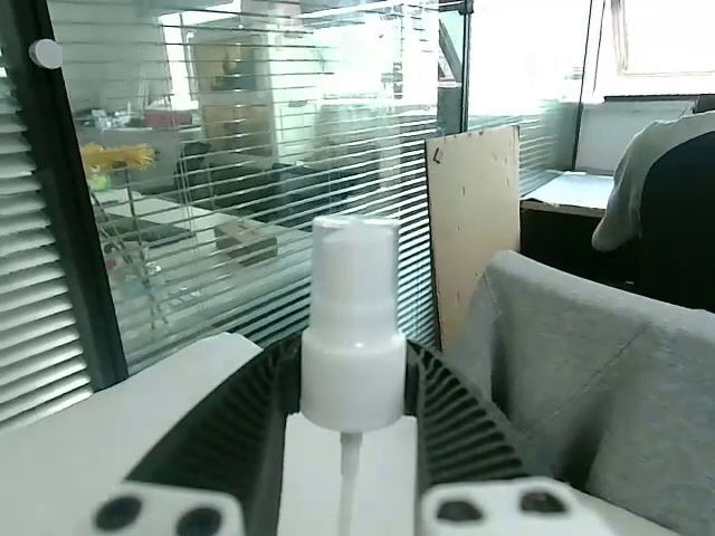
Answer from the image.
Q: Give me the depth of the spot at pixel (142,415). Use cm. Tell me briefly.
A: From the lens, the spot at pixel (142,415) is about 66.7cm away.
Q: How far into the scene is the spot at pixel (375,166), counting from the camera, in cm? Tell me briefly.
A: The camera sees the spot at pixel (375,166) at a depth of 122.6cm.
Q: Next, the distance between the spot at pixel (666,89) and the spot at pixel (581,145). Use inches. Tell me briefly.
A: Straight-line distance, the spot at pixel (666,89) to the spot at pixel (581,145): 15.2in.
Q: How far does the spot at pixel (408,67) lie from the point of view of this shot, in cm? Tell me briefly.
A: The distance from the camera to the spot at pixel (408,67) is 125.1cm.
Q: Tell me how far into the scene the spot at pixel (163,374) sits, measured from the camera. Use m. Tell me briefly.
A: The spot at pixel (163,374) lies at roughly 0.759m from the camera.
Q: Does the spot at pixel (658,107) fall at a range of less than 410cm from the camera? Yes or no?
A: yes
